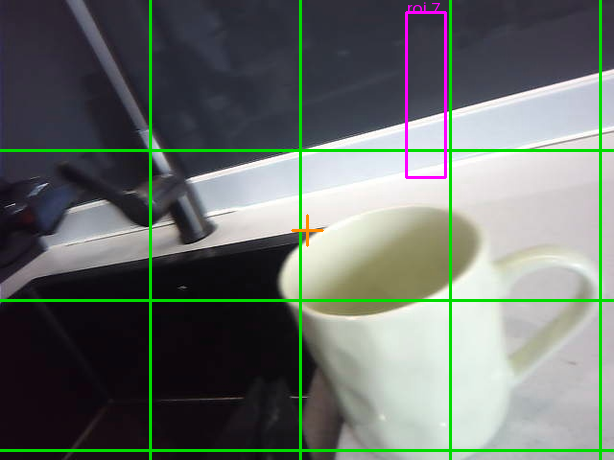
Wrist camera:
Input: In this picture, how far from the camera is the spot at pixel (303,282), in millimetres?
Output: 202 mm
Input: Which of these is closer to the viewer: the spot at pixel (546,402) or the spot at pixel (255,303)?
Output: the spot at pixel (546,402)
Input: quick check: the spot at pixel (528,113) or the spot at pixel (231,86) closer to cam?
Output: the spot at pixel (528,113)
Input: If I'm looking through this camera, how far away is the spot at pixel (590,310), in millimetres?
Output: 173 mm
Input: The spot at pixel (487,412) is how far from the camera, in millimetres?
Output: 182 mm
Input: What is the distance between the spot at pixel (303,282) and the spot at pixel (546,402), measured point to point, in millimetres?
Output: 125 mm
